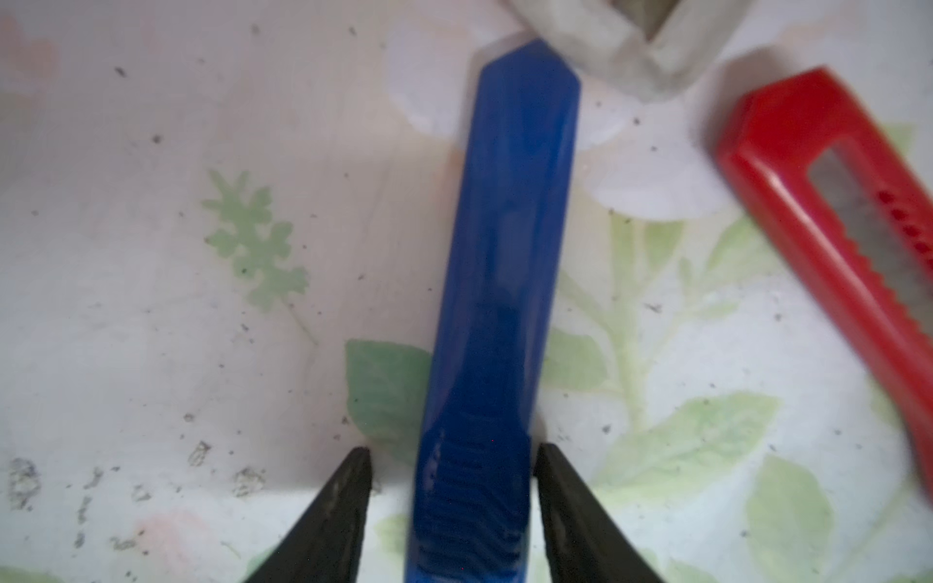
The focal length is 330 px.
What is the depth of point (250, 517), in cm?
10.1
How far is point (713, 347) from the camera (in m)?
0.087
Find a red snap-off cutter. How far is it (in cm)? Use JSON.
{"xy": [818, 202], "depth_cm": 6.9}
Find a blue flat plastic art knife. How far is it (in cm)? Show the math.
Position in the image: (499, 282)
Endpoints: (441, 308), (548, 320)
Apparent size = √((548 − 441)² + (320 − 308)²) = 108 px
Actual size ≈ 2.7 cm
Depth = focal length × actual size / apparent size = 330 × 2.7 / 108 = 8.3 cm
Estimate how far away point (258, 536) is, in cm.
10.3
